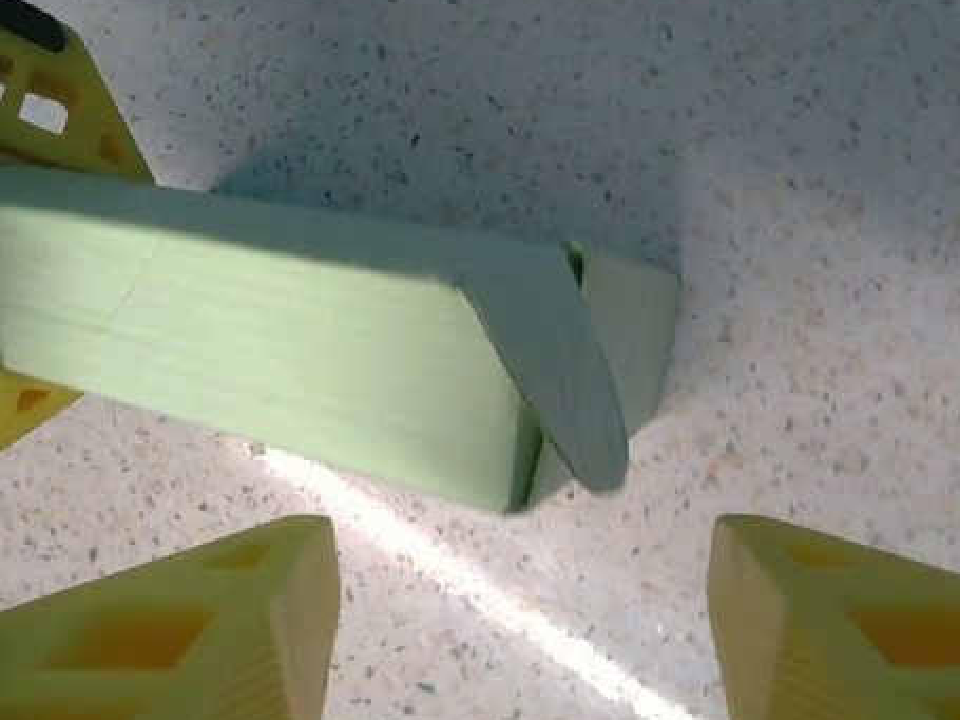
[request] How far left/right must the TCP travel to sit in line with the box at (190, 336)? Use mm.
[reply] Left 55 mm.
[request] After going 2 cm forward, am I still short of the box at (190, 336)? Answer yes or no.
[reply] Yes.
